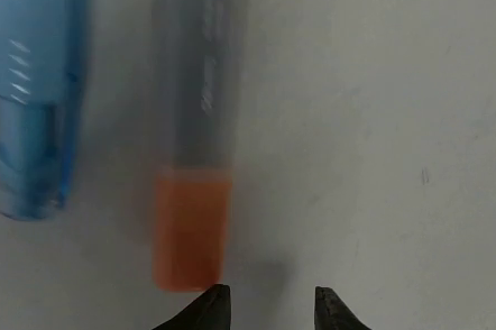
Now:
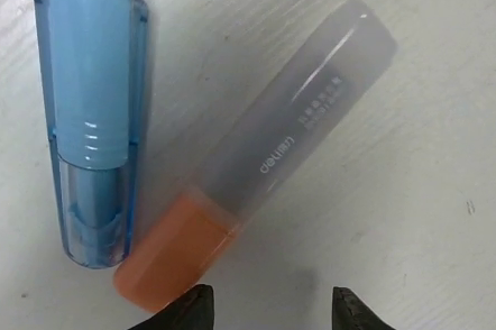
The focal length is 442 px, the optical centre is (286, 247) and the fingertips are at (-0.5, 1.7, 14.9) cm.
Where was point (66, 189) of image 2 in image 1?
out of view
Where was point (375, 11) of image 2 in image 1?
out of view
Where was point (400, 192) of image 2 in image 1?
[356, 155]
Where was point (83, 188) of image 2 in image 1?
[8, 123]
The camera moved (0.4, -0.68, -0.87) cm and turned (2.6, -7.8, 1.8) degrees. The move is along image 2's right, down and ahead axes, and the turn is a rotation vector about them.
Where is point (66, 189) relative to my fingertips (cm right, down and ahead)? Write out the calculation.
Match in image 1: out of view, so can't triangulate
Depth ≈ 13.0 cm
Right of the camera = (x - centre x) × depth / focal length = (66 - 286) × 13.0 / 442 = -6.5 cm
Down from the camera = (y - centre y) × depth / focal length = (189 - 247) × 13.0 / 442 = -1.7 cm
Offset = (right, down, depth) - fingertips = (-6.5, -1.7, 13.0) - (-0.5, 1.7, 14.9) = (-6.0, -3.4, -1.9) cm
Between the fingers? no
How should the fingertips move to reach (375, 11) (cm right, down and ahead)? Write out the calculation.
Match in image 1: out of view, so can't triangulate
Depth ≈ 13.5 cm
Right of the camera = (x - centre x) × depth / focal length = (375 - 286) × 13.5 / 442 = 2.7 cm
Down from the camera = (y - centre y) × depth / focal length = (11 - 247) × 13.5 / 442 = -7.2 cm
Offset = (right, down, depth) - fingertips = (2.7, -7.2, 13.5) - (-0.5, 1.7, 14.9) = (3.2, -8.9, -1.4) cm
Between the fingers? no
